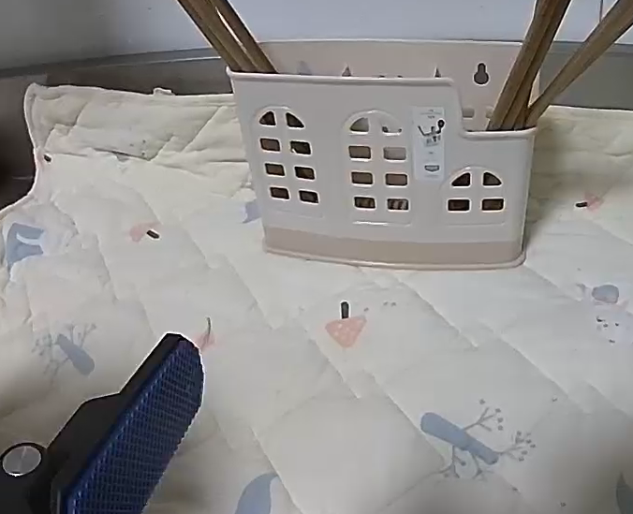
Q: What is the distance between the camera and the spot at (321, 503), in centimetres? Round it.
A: 27
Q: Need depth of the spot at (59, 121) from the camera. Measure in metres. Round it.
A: 0.52
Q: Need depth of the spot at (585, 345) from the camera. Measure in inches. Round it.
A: 13
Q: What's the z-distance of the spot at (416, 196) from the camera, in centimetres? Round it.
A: 36
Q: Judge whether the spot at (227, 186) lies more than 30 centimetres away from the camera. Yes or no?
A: yes
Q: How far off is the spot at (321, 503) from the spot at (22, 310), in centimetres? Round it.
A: 28
